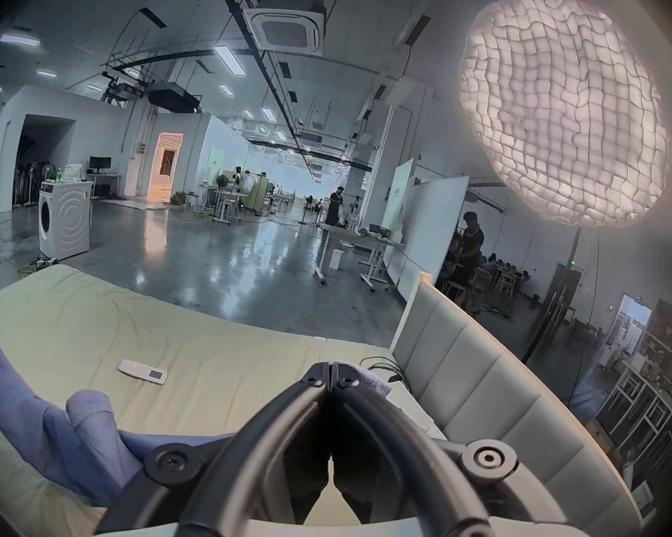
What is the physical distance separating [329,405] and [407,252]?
3.630 m

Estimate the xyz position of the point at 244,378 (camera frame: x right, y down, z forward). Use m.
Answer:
(-0.281, 0.340, 0.622)

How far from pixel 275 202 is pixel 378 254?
4.009 metres

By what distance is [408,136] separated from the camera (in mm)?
5203

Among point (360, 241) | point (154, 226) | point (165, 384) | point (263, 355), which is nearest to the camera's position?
point (165, 384)

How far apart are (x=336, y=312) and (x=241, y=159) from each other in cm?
617.4

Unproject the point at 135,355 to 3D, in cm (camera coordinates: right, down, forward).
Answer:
(-63.2, 27.5, 50.4)

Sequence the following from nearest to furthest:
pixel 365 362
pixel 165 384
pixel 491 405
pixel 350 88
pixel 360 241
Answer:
pixel 491 405 < pixel 165 384 < pixel 365 362 < pixel 360 241 < pixel 350 88

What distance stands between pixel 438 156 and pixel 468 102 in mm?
5916

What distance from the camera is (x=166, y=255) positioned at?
2496 mm

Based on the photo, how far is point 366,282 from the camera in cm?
358.9

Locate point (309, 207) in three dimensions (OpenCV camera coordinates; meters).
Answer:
(-0.751, -1.766, 6.422)

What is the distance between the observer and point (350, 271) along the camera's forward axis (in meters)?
3.970

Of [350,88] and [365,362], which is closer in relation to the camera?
[365,362]

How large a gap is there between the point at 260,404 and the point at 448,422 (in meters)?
0.538

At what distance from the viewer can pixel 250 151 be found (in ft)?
20.225

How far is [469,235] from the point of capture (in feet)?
11.339

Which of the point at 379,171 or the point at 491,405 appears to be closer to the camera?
the point at 491,405

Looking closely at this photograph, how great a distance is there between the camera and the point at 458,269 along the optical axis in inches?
139.22

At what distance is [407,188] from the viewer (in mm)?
3598

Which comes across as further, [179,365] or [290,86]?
[290,86]

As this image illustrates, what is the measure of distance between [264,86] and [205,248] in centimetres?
530.2

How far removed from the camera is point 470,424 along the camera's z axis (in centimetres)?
43.3
